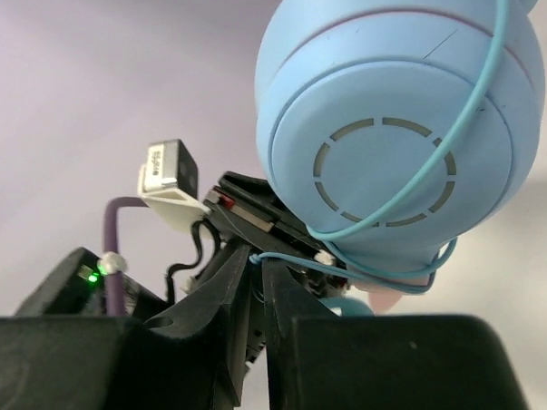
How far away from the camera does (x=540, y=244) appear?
28.9 centimetres

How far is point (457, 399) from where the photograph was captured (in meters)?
0.03

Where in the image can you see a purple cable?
(113,239)

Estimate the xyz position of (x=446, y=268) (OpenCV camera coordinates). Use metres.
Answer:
(0.186, 0.069, 0.384)

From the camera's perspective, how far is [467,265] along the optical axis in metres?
0.36

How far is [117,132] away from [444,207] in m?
0.59

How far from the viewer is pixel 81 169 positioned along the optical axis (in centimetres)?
60.3

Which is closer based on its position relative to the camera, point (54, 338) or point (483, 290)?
point (54, 338)

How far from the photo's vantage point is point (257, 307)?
0.20 metres

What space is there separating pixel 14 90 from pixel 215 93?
0.33 meters

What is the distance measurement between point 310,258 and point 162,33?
0.60 metres

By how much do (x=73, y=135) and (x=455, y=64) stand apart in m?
0.64

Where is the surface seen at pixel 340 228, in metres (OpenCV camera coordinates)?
(0.030, 0.010, 0.159)

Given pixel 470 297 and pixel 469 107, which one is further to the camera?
pixel 470 297

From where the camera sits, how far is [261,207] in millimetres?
216

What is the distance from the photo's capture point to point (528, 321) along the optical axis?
283 mm

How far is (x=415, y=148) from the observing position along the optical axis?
0.13m

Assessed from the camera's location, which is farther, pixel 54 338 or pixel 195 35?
pixel 195 35
